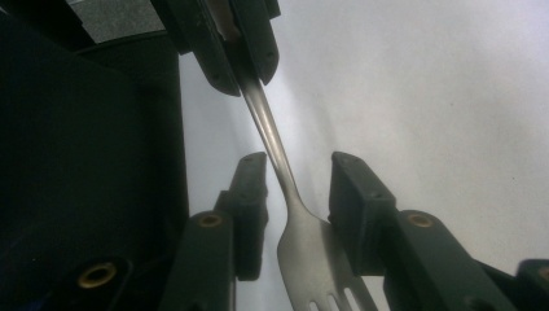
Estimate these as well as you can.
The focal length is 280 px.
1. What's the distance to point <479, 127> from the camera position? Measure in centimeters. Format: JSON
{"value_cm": 14}
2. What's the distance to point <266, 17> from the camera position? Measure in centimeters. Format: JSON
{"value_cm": 8}
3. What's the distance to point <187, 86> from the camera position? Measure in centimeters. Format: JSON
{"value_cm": 17}
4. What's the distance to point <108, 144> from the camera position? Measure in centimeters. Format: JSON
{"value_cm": 19}
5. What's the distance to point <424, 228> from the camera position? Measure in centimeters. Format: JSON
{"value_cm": 7}
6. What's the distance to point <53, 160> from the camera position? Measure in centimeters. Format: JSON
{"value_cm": 17}
